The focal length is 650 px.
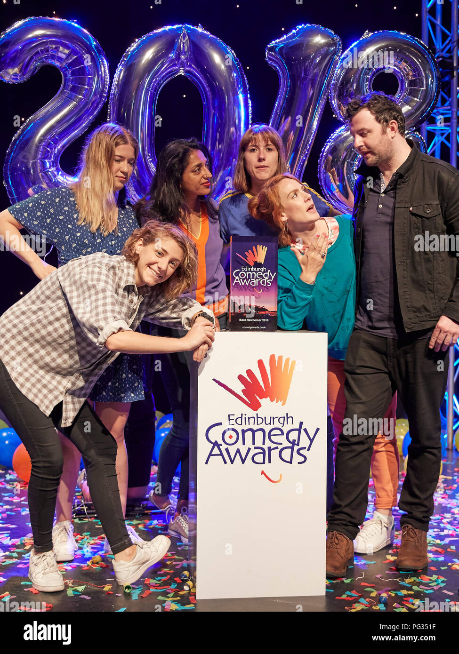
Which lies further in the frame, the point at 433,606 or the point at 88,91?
the point at 88,91

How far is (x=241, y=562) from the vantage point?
2.25 m

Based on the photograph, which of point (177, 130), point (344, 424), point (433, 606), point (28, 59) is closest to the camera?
point (433, 606)

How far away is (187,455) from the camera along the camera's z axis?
118 inches

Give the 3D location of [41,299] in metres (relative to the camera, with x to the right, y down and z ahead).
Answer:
(-0.67, -0.10, 2.30)

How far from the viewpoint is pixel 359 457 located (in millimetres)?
2562

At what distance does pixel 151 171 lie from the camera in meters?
3.12

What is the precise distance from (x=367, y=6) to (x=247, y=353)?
3.29m

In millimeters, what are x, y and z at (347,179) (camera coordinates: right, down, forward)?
(606, -762, 3324)

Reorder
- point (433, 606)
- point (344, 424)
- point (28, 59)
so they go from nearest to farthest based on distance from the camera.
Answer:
point (433, 606)
point (344, 424)
point (28, 59)

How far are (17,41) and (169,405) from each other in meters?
2.81

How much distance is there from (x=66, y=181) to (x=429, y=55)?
189cm

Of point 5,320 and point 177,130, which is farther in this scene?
point 177,130

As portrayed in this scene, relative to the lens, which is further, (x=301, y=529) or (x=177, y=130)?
(x=177, y=130)

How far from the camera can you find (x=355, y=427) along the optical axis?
254cm

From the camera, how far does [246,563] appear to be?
2.25 m

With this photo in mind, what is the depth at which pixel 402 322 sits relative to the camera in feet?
8.36

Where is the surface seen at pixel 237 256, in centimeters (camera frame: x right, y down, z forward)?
(3, -25, 233)

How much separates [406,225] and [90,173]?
4.25 ft

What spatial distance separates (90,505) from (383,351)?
1710 mm

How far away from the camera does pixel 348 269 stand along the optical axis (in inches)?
104

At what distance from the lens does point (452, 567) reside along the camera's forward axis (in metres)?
2.55

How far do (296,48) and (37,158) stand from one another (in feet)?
4.46
